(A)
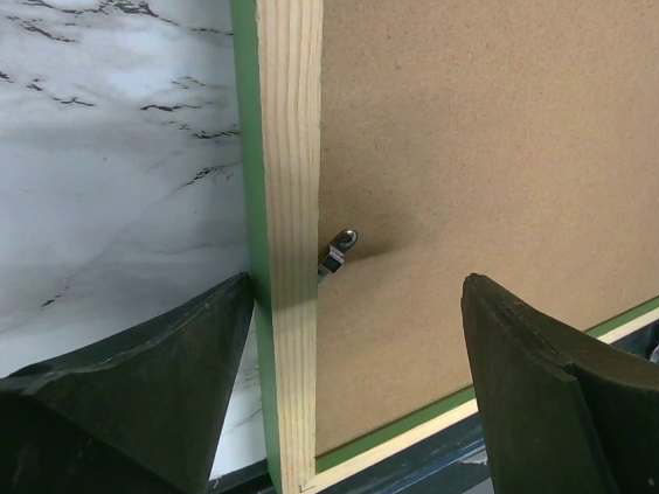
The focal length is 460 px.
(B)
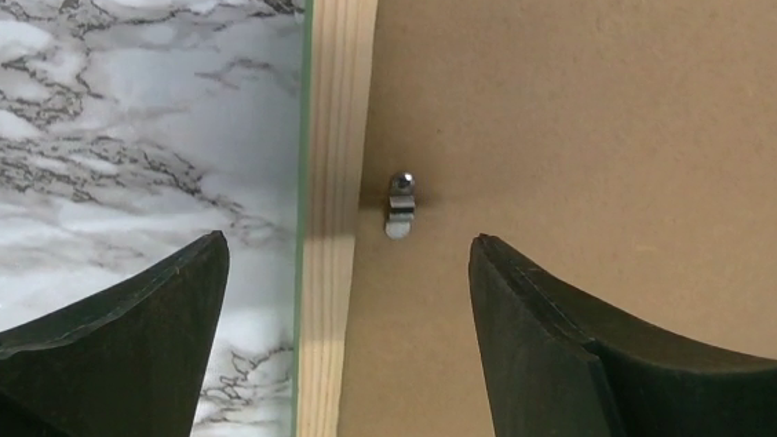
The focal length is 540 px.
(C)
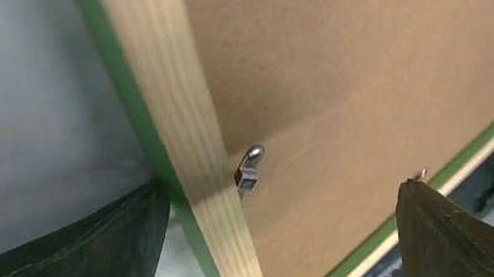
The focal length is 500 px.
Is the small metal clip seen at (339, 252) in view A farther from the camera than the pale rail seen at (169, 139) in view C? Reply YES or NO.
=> YES
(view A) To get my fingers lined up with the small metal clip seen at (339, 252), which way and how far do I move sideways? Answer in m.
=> left 0.006 meters
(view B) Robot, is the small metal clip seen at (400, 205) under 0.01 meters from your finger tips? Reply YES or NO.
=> NO
